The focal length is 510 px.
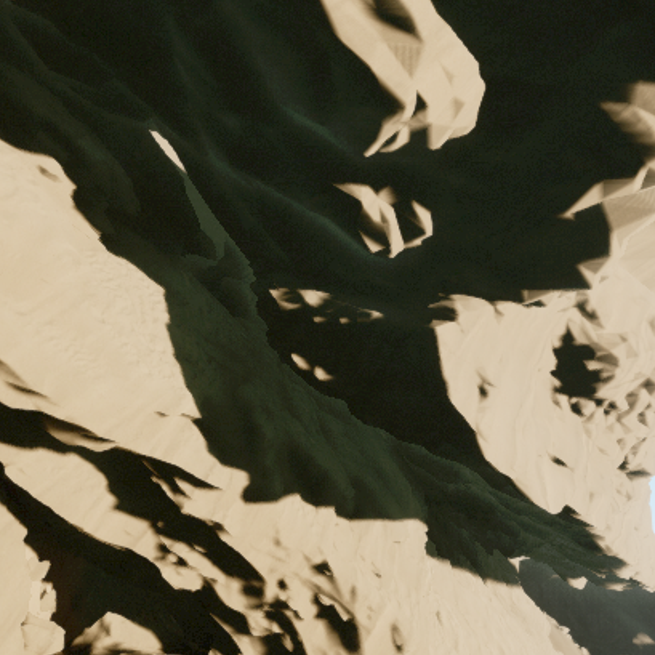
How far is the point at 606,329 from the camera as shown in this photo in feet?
66.1

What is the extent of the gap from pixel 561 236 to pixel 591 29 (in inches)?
225

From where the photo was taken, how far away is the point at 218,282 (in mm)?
52121

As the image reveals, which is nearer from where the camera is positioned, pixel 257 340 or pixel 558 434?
pixel 558 434

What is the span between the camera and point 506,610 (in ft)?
107

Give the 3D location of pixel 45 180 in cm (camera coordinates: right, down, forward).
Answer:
(-775, -407, 1397)

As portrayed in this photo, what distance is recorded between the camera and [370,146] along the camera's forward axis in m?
12.8

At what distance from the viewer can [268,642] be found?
602 inches

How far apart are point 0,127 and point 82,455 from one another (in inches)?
342

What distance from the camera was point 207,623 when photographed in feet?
52.0

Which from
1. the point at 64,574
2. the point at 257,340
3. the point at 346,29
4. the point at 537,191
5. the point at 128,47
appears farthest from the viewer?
the point at 257,340

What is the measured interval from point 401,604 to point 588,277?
12103 mm

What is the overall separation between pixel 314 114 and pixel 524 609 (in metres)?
35.2

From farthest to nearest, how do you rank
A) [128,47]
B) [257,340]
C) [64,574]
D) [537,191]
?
[257,340], [64,574], [537,191], [128,47]

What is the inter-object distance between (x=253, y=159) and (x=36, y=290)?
7285mm

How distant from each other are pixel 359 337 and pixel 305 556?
6.72 meters

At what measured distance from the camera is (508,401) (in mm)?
15585

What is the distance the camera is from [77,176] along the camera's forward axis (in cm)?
1477

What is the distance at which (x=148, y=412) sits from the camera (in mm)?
12971

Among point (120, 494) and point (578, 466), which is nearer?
point (120, 494)

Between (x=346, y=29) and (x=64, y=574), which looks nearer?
(x=346, y=29)

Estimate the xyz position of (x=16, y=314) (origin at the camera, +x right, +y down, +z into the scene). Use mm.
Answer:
(-6789, -298, 11180)

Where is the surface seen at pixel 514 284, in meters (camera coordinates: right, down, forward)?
(6.34, -1.49, 17.32)
